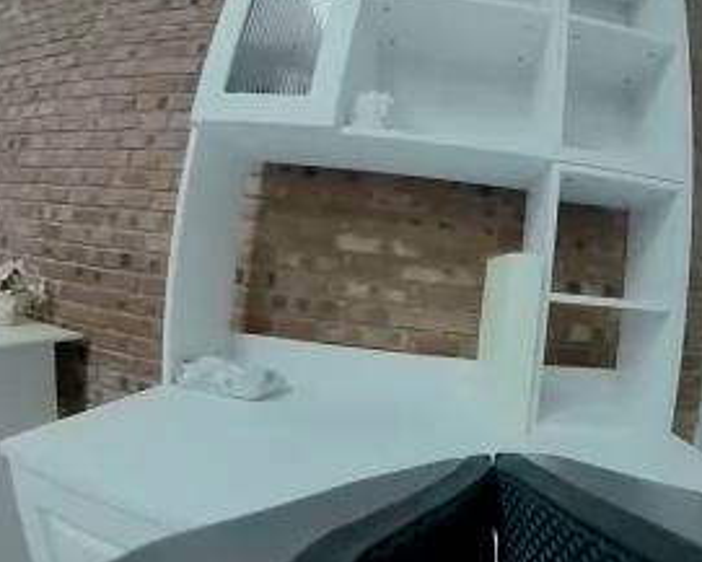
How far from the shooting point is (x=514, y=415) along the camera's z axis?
61.7cm

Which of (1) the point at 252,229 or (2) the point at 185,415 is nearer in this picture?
(2) the point at 185,415

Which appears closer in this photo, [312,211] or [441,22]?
[441,22]

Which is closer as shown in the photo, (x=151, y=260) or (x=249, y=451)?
(x=249, y=451)

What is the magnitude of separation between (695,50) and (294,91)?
120.8cm

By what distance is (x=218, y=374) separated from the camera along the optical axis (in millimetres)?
749

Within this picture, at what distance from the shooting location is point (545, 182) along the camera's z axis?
665mm

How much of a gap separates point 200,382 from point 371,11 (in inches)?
31.96

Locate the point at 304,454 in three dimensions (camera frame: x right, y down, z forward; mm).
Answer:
(-73, 239, 539)

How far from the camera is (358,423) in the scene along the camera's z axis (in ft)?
2.170

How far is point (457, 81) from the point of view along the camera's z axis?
0.890m

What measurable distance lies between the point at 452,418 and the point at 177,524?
0.488 meters

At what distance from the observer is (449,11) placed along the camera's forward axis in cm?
70.8

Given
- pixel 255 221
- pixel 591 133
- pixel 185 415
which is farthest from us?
pixel 255 221

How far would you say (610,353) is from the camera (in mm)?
861

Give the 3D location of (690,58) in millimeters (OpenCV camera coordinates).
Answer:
(990, -717, 798)

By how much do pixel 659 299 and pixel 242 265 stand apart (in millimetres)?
1004

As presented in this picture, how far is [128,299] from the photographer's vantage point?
115.2cm

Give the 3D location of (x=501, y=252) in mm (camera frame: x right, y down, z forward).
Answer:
(371, -73, 927)

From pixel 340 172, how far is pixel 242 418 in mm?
637

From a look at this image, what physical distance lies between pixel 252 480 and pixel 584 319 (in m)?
0.839

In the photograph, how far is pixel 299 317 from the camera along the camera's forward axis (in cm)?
103.5

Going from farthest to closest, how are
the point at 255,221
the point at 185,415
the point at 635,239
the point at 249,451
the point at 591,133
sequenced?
the point at 255,221 → the point at 591,133 → the point at 635,239 → the point at 185,415 → the point at 249,451
